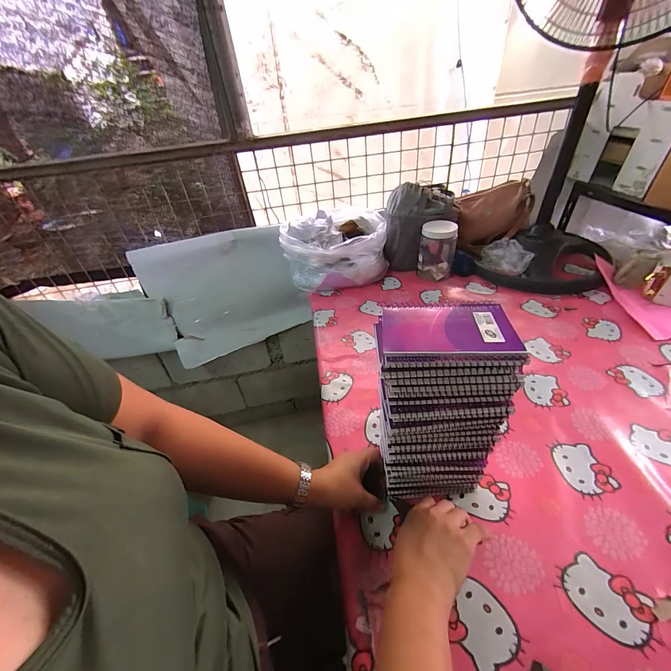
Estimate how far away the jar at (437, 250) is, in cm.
94.7
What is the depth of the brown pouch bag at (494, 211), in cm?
97.6
